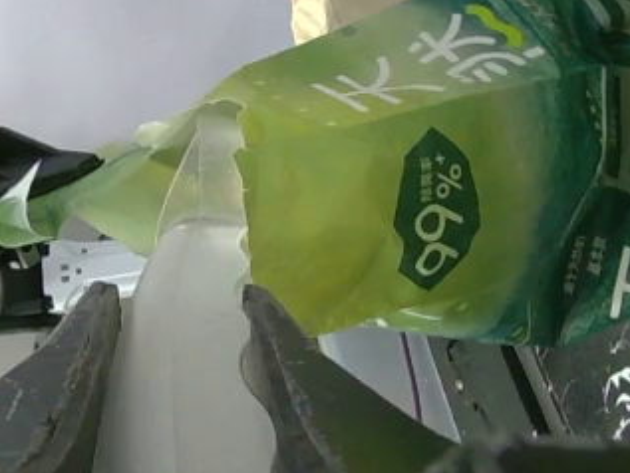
How far apart are the spot at pixel (567, 267) and the spot at pixel (106, 392) in real space, point to point? (Unit: centimetres) -> 20.6
How far apart are the spot at pixel (629, 344) and the spot at pixel (8, 2) in real space, point to point? (Unit: centimetres) -> 65.1
How far apart are the spot at pixel (428, 432) and the spot at pixel (603, 418) in real space, point to point? (Unit: centimetres) -> 39.7
Tell me which of the spot at pixel (8, 2) and the spot at pixel (571, 330) sits nearer to the lens. -> spot at pixel (571, 330)
i need the depth for the spot at pixel (106, 392)
(Unit: centimetres) -> 11.3
Is the spot at pixel (567, 267) less than 70 centimeters from the camera? (yes/no) -> Yes.
